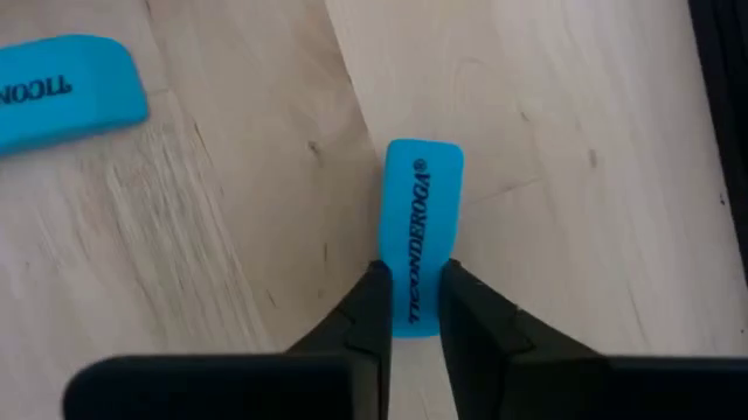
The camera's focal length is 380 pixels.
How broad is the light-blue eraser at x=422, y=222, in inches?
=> My estimate is 0.8 in.
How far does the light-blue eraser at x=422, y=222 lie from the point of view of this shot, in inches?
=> About 3.8 in.
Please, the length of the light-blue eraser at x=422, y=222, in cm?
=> 5.1 cm, roughly.
